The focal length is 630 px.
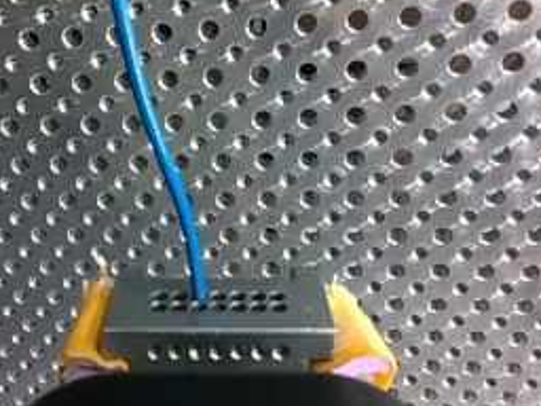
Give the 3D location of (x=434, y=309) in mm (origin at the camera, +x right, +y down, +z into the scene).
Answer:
(82, 54, 328)

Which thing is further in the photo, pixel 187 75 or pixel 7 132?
pixel 7 132

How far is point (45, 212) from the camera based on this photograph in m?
0.32

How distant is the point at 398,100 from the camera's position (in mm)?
275

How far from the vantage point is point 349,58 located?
268 millimetres

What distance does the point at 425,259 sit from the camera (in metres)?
0.31

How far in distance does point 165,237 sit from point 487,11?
0.17 meters

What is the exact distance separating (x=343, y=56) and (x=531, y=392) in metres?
0.21

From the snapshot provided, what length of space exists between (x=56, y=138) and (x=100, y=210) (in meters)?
0.04

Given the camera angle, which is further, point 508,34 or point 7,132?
point 7,132

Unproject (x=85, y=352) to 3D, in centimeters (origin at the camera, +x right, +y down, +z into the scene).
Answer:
(-3.7, 3.0, 12.3)

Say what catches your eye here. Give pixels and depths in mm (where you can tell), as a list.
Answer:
- perforated table (457, 155): 290 mm
- connector (218, 316): 125 mm
- blue cable (155, 123)

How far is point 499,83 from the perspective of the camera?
0.27 meters

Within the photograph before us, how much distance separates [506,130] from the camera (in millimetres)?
279

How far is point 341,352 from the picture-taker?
0.418ft

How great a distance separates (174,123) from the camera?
29.2cm

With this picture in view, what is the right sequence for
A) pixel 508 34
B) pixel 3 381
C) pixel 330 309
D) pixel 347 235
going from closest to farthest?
1. pixel 330 309
2. pixel 508 34
3. pixel 347 235
4. pixel 3 381

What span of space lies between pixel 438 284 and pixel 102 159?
0.17m
